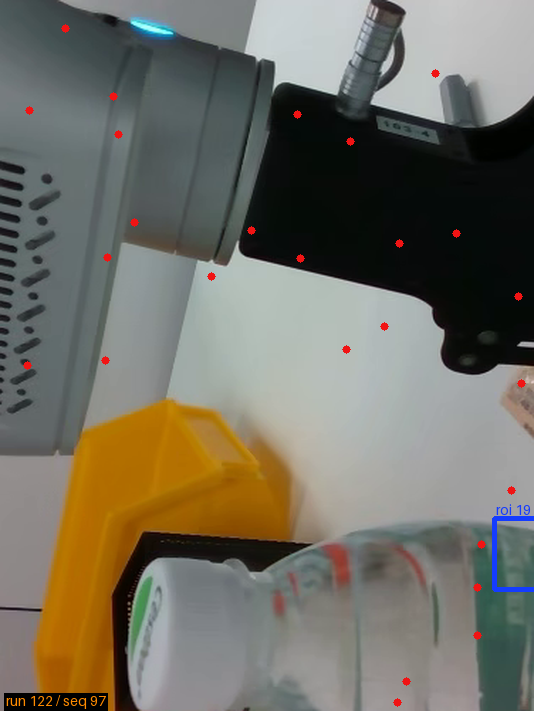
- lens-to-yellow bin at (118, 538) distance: 490 mm.
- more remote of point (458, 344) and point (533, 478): Point (533, 478).
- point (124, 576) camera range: 480 mm.
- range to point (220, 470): 507 mm.
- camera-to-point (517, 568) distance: 193 mm.
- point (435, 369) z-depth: 423 mm.
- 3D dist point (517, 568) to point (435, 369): 235 mm.
